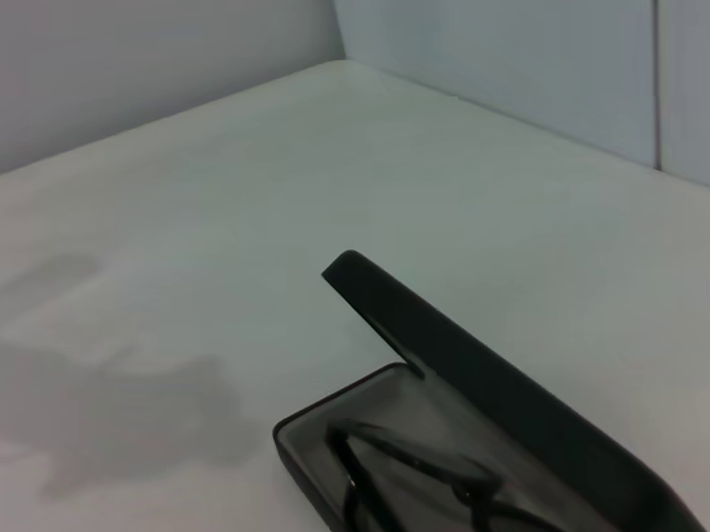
(1) What's the camera's distance to pixel (228,467), in centimeters?
Solution: From the viewpoint of this photo, pixel (228,467) is 33.0 centimetres away.
(2) What's the depth of pixel (428,26) in this frame, in centimeters?
Solution: Pixel (428,26) appears at a camera distance of 62.6 centimetres.
(3) How far is pixel (86,106) from where the picture was taken, in centimeters?
Solution: Measured from the camera, pixel (86,106) is 67.1 centimetres away.
(4) Is distance camera to pixel (582,113) smaller than 22 centimetres?
Solution: No
